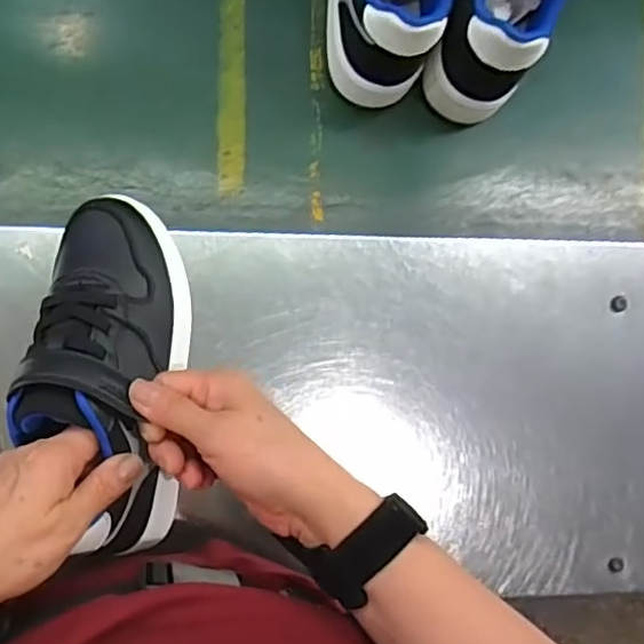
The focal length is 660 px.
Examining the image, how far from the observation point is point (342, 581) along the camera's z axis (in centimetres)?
31.6

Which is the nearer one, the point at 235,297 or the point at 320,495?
the point at 320,495

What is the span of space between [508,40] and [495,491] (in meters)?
0.312

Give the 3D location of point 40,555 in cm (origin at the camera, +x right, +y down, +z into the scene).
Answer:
(-13.6, 11.3, 28.8)

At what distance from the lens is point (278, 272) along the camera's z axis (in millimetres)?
483

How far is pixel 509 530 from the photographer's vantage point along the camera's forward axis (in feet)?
1.682

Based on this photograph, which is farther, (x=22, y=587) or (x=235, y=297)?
(x=235, y=297)

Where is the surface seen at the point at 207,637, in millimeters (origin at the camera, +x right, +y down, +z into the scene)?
(-49, 138, 268)

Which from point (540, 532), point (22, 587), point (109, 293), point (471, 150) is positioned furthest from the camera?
point (471, 150)

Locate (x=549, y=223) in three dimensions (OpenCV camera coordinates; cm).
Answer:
(17.0, -7.1, 59.0)

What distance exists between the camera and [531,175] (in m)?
0.595

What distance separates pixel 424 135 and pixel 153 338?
307mm

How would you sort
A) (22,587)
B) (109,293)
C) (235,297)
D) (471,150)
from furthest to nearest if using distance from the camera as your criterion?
1. (471,150)
2. (235,297)
3. (109,293)
4. (22,587)

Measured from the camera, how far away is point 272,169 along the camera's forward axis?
1.726 ft

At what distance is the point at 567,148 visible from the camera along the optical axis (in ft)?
1.983

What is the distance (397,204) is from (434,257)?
2.59 inches

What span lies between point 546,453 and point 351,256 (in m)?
0.209

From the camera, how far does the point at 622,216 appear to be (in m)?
0.616

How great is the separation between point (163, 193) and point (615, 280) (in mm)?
350

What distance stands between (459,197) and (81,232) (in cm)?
31.1

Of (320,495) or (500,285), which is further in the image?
(500,285)

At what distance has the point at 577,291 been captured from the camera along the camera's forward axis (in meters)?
0.559

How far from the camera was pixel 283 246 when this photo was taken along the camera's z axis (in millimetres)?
487
